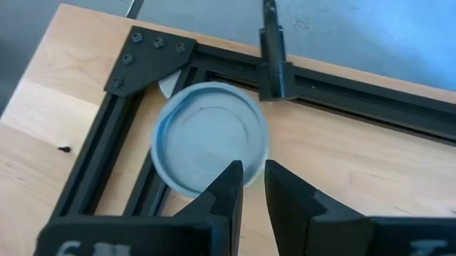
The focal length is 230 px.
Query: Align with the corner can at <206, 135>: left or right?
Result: Left
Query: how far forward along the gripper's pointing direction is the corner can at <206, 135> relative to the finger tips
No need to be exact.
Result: 3 cm
